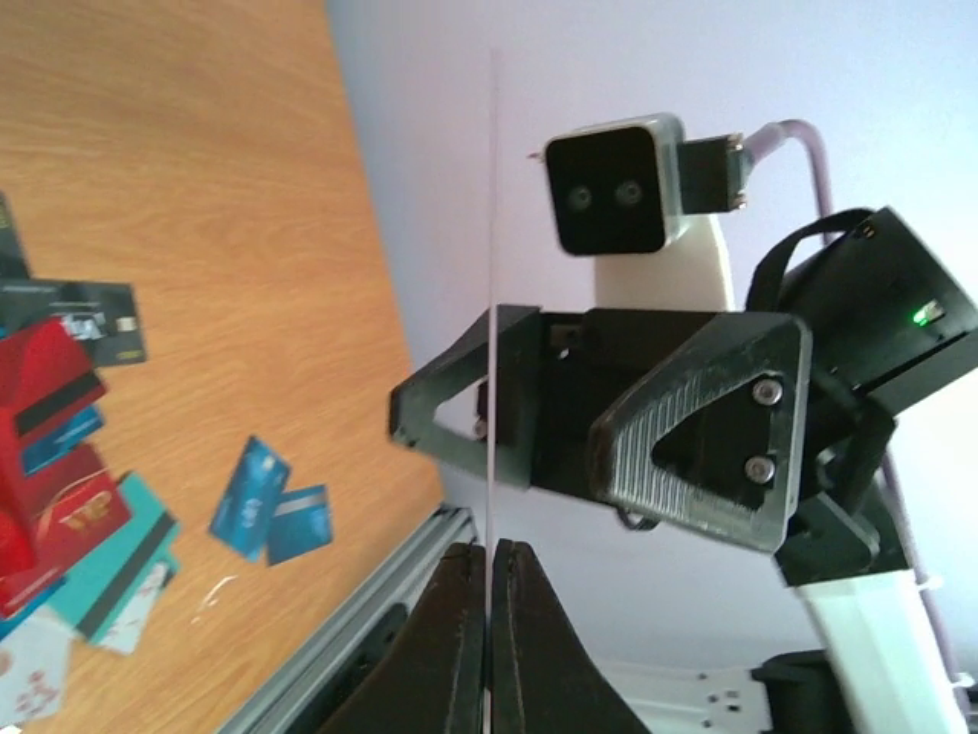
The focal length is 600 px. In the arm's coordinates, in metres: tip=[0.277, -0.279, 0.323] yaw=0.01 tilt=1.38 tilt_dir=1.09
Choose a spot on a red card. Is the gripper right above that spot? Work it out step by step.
Red card: at (86, 511)
Where the gripper would land: left of the picture
Offset right in the picture ≈ 0.123 m
Offset up in the picture ≈ 0.091 m
Picture right, in the arm's axes = (cos(yaw), sin(yaw)) = (cos(0.01), sin(0.01)) = (1.000, 0.010)
Picture up, in the arm's axes = (-sin(yaw), cos(yaw)) = (-0.010, 1.000)
Move = offset right × picture right + offset up × picture up = 0.123 × (1.000, 0.010) + 0.091 × (-0.010, 1.000) = (0.122, 0.092) m
New position = tip + move = (0.277, -0.279) + (0.122, 0.092) = (0.399, -0.187) m
Distance to move = √(0.122² + 0.092²) = 0.153 m
Lined up (within 0.02 m)? 0.153 ≥ 0.02, so no
